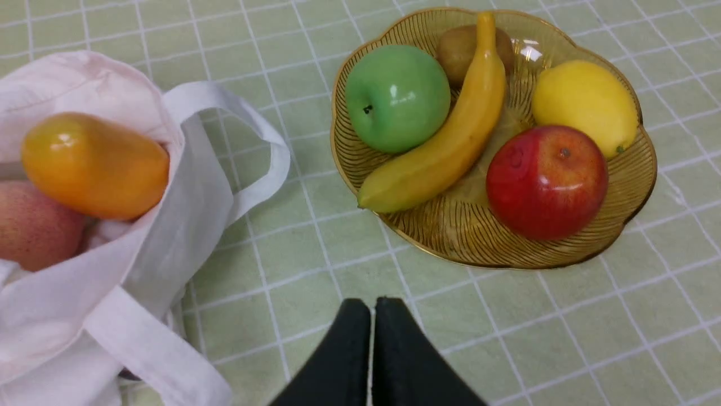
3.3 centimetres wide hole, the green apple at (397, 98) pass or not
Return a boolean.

False

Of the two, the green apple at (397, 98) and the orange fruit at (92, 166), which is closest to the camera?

The orange fruit.

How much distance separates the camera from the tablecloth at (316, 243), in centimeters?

~37.8 centimetres.

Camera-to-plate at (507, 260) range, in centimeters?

~36.2 centimetres.

